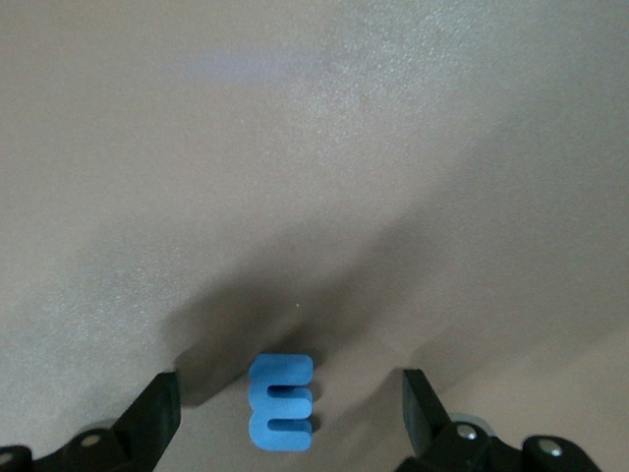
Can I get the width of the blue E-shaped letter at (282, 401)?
24 millimetres
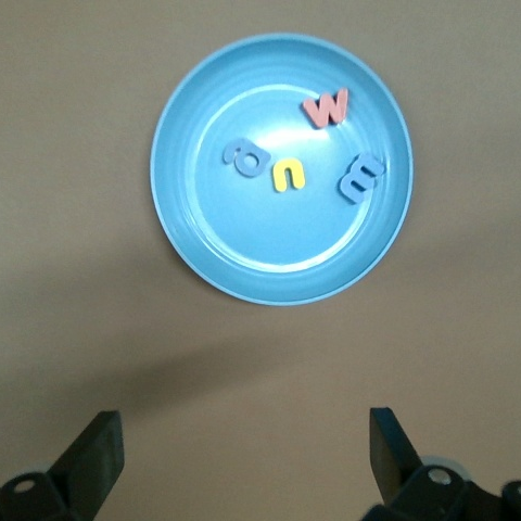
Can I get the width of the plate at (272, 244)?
197 millimetres
